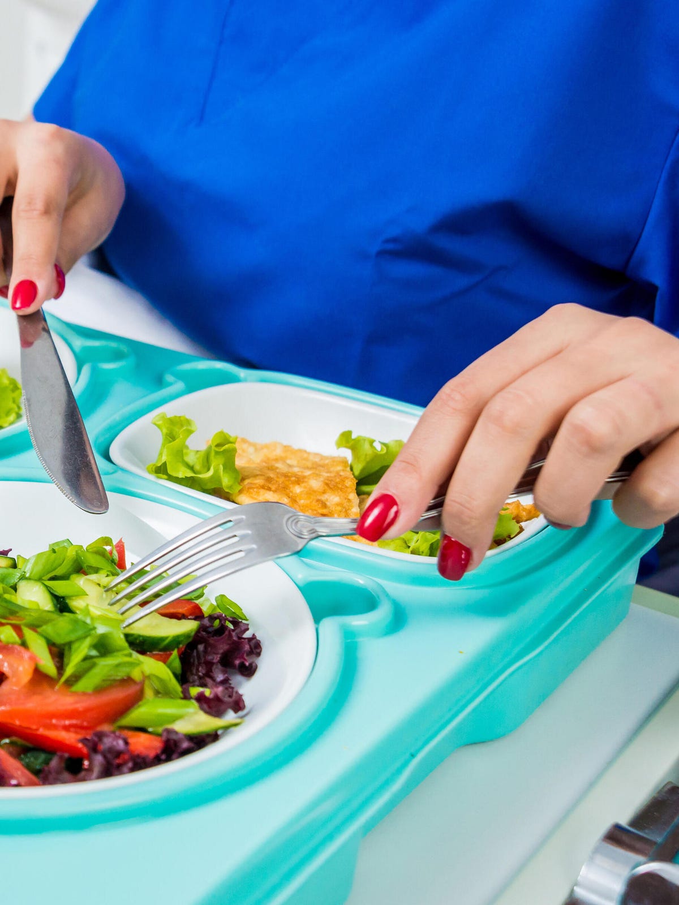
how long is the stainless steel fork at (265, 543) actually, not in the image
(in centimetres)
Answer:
18.3 centimetres
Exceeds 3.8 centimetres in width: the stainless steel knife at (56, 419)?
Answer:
No
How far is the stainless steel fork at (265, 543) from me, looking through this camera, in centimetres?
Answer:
46.9 centimetres
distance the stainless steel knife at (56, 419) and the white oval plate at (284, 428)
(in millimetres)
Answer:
144 millimetres
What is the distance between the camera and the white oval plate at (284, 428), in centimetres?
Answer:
64.5 centimetres
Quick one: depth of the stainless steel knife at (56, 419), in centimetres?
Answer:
52.6 centimetres
